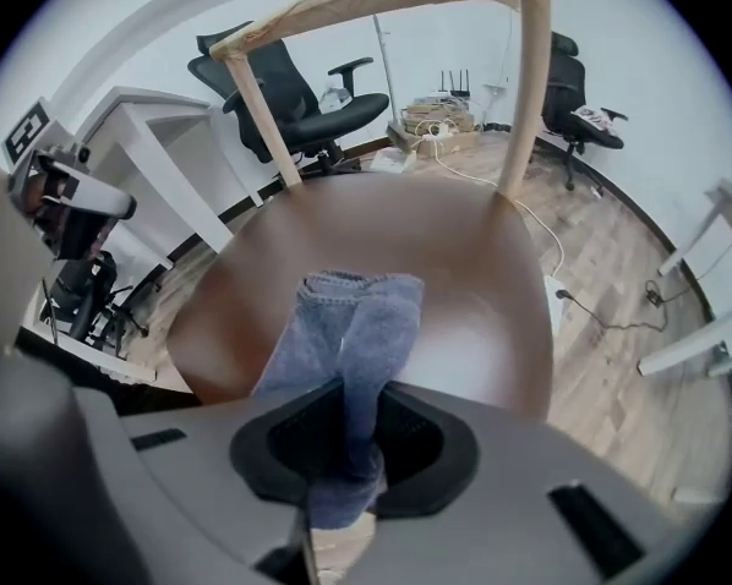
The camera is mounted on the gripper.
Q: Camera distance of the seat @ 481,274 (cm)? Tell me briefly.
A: Measured from the camera, the seat @ 481,274 is 14.5 centimetres away.
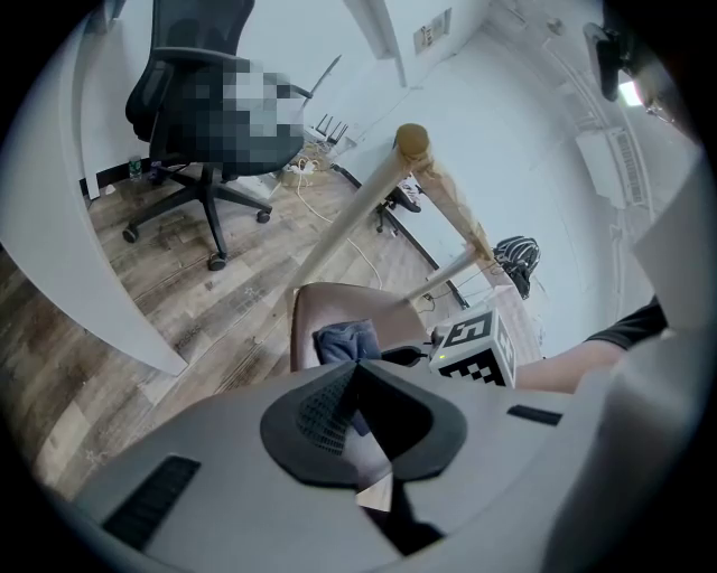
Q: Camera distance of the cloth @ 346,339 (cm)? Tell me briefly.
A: Measured from the camera, the cloth @ 346,339 is 23.7 centimetres away.
